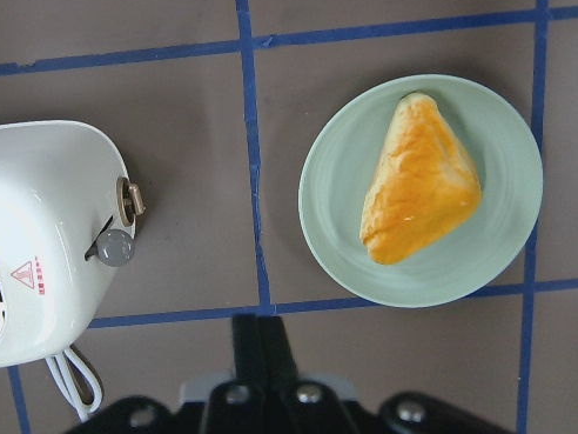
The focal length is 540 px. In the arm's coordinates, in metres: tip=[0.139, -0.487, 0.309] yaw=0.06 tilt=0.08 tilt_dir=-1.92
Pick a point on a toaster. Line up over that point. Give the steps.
Toaster: at (32, 189)
Going straight down, the gripper lands at: (242, 160)
Error right in the picture ~ -0.124 m
Error up in the picture ~ 0.012 m (as if seen from straight overhead; perspective puts the point's pixel below the landing spot)
Picture right, in the arm's axes = (cos(yaw), sin(yaw)) = (cos(0.06), sin(0.06)) = (0.998, 0.060)
Picture up, in the arm's axes = (-sin(yaw), cos(yaw)) = (-0.060, 0.998)
Move = error right * picture right + error up * picture up = -0.124 * (0.998, 0.060) + 0.012 * (-0.060, 0.998) = (-0.124, 0.005) m
New position = tip + move = (0.139, -0.487) + (-0.124, 0.005) = (0.015, -0.482) m
Distance to move = sqrt((-0.124)**2 + 0.005**2) = 0.124 m
Lined up to begin with (within 0.02 m)? 0.124 >= 0.02, so no
